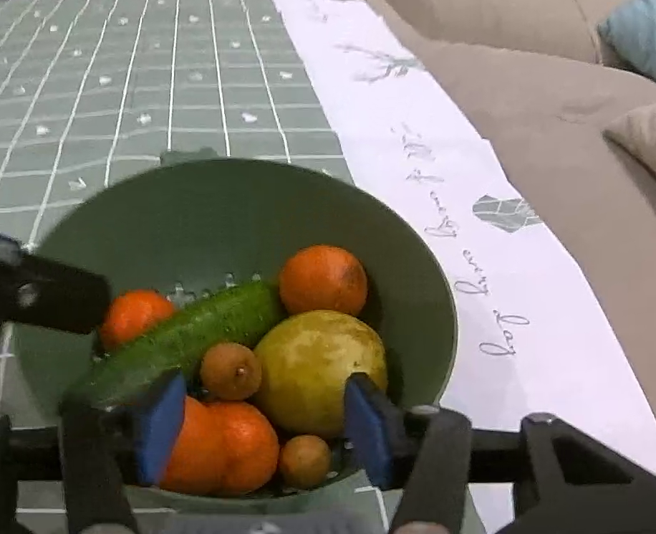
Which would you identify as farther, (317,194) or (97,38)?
(97,38)

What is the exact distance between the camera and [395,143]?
47.8cm

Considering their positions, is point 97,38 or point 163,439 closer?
point 163,439

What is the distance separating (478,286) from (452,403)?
0.327ft

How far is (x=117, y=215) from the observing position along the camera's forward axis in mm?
269

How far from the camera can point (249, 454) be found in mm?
204

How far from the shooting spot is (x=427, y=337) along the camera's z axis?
0.24 metres

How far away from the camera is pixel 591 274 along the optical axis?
1.273ft

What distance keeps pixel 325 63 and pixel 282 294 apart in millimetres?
397

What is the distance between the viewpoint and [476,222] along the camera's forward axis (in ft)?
1.35

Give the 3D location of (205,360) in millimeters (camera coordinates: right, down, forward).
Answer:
(-53, 41, 228)

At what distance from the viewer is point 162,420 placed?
107 mm

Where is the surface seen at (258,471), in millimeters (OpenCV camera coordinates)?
(-27, 83, 206)

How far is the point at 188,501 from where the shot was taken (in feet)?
0.52

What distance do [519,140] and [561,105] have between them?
132 millimetres

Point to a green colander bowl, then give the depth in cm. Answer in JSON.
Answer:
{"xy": [218, 203], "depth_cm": 29.9}

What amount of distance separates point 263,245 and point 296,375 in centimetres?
10.4

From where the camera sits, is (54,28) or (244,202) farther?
(54,28)
